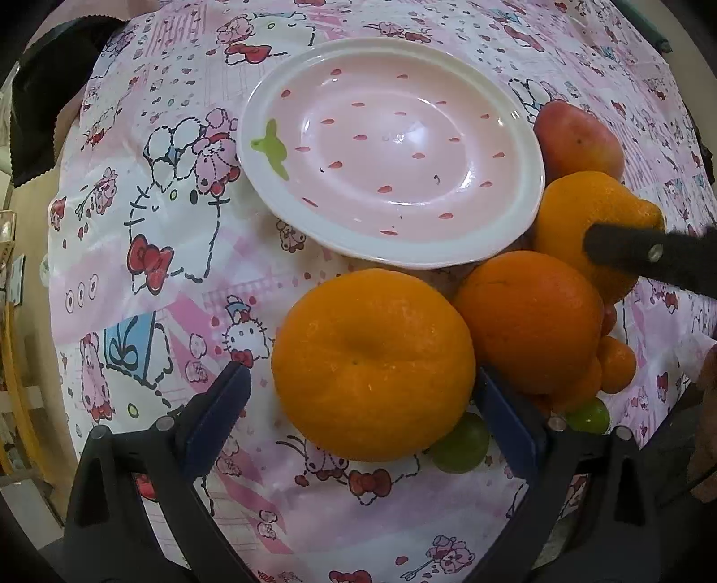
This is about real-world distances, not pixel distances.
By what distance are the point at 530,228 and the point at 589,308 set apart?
0.073 meters

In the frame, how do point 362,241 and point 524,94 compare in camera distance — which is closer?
point 362,241

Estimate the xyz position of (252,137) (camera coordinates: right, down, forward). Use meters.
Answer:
(-0.063, -0.088, 0.135)

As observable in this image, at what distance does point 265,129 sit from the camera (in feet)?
0.466

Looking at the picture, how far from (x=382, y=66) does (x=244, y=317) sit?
0.212 meters

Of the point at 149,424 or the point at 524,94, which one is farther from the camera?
the point at 524,94

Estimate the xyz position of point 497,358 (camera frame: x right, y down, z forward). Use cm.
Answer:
(5.7, 2.9, 10.2)

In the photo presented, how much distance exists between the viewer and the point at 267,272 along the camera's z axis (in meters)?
0.138

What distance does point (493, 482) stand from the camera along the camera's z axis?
124 mm

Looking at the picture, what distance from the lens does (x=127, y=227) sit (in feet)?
0.446

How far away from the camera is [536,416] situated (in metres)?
0.068

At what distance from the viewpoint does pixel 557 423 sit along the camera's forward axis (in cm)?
6.2

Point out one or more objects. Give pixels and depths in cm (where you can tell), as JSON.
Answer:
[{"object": "pink Hello Kitty tablecloth", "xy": [170, 251], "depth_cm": 13.7}, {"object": "bumpy stemmed orange", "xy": [578, 211], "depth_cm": 10.8}, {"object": "empty pink strawberry-print plate", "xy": [396, 150], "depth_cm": 16.5}, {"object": "large orange", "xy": [372, 363], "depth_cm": 8.5}, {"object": "red apple", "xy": [578, 139]}]

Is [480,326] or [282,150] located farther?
[282,150]

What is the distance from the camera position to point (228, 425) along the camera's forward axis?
8.5 cm

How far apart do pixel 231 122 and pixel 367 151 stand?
10.1 cm

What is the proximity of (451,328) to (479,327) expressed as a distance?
23 millimetres

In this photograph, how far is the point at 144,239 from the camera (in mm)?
137
